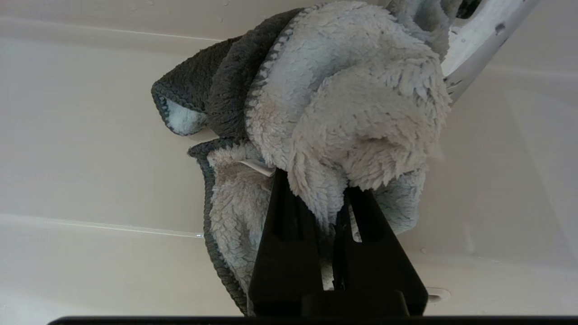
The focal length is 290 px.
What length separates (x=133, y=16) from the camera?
0.159 meters

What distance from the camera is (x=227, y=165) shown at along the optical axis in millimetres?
125

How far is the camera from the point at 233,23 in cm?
15.8

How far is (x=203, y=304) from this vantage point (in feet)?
0.642

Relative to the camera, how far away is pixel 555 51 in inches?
6.08

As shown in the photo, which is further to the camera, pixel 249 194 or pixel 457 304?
pixel 457 304

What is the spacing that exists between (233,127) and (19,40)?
0.136 meters

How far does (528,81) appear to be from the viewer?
0.482ft

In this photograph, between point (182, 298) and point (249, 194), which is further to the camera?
point (182, 298)

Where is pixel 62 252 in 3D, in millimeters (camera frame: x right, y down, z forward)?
(-132, 50, 170)

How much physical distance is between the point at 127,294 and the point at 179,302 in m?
0.033

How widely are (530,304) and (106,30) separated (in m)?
0.296

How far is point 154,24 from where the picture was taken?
0.516 feet

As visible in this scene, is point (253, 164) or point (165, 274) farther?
point (165, 274)

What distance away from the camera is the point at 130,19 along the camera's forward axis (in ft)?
0.519

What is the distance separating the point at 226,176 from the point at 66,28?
0.124 meters

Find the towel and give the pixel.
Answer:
[343, 104]

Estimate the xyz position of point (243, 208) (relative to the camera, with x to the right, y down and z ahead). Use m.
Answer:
(-0.018, 0.017, 0.119)
